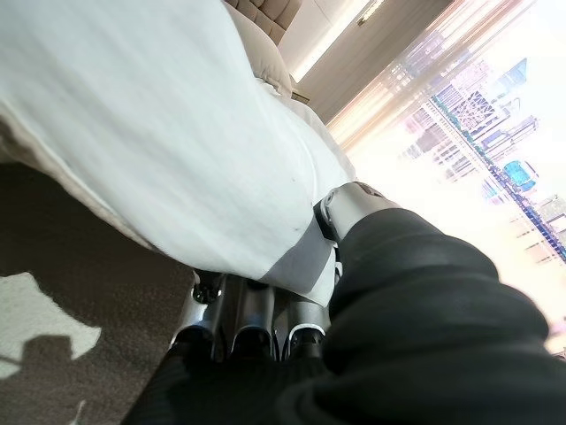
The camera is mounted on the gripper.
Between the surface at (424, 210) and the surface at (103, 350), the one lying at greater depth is the surface at (424, 210).
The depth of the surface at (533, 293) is 8.3 feet.
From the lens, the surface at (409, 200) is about 9.5 feet away.
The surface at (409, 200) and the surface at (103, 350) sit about 10.0 feet from each other.
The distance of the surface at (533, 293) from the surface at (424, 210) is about 3.9 feet.
